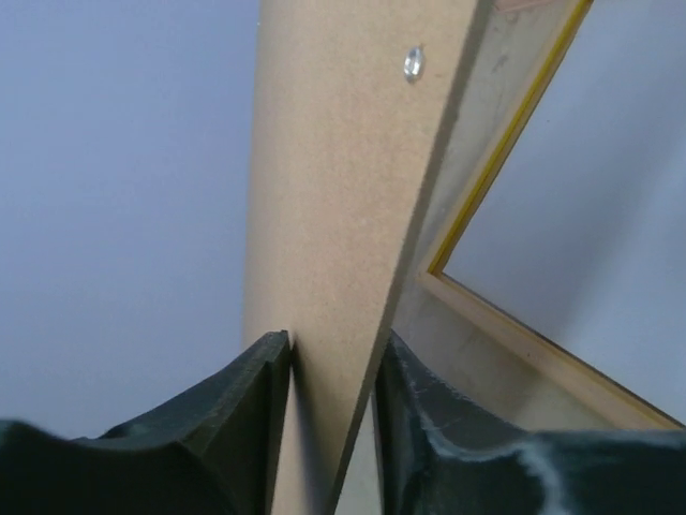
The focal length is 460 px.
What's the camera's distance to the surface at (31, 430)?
Depth: 3.7 cm.
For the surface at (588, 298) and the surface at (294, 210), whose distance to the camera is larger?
That's the surface at (588, 298).
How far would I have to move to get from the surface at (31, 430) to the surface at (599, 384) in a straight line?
Roughly 34.0 cm.
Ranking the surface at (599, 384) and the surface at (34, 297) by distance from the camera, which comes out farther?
The surface at (34, 297), by depth.
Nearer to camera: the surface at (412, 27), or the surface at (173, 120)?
Pretty sure it's the surface at (412, 27).
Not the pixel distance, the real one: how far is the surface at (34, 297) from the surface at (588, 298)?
55.5 cm
